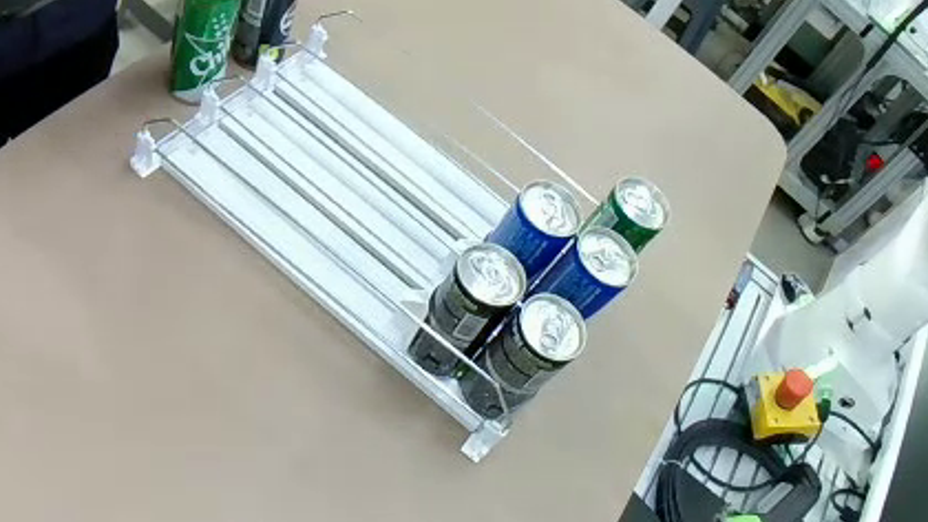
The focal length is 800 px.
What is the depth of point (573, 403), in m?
0.683
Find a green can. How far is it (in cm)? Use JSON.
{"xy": [208, 5], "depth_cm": 60.1}
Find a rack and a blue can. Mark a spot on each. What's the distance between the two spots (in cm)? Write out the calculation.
Rack: at (361, 204), depth ≈ 69.8 cm
Blue can: at (597, 266), depth ≈ 57.1 cm
Gap across the image ≈ 19.2 cm
Depth gap = 69.8 - 57.1 = 12.7 cm
Total distance = √(gap across the image² + depth gap²) = √(19.2² + 12.7²) = 23.0 cm
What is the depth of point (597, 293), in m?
0.582
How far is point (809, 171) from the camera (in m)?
2.465
